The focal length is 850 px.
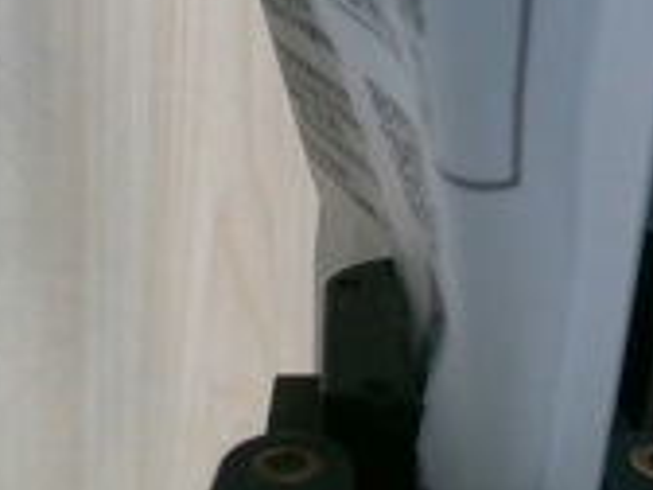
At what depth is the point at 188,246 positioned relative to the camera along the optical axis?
0.261 metres

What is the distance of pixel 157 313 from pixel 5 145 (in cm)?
6.9

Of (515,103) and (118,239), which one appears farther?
(118,239)

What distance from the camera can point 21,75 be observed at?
21.0 centimetres

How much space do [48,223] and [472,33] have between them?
0.187 metres

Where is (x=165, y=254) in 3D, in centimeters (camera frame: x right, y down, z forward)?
(-4.8, 0.3, 25.4)

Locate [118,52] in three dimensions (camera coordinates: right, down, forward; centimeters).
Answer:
(-5.6, -5.2, 23.2)

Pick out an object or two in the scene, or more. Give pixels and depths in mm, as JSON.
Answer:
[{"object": "pouch", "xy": [507, 204], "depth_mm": 56}]

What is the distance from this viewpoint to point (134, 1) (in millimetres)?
234

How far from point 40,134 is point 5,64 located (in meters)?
0.019

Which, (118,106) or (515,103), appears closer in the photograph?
(515,103)

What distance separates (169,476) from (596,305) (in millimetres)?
230

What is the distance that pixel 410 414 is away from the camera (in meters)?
0.080

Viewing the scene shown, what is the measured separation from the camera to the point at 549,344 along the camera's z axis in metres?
0.059

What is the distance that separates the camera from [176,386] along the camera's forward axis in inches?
10.39

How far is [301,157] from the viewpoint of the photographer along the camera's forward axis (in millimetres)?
301

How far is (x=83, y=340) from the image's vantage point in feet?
0.765
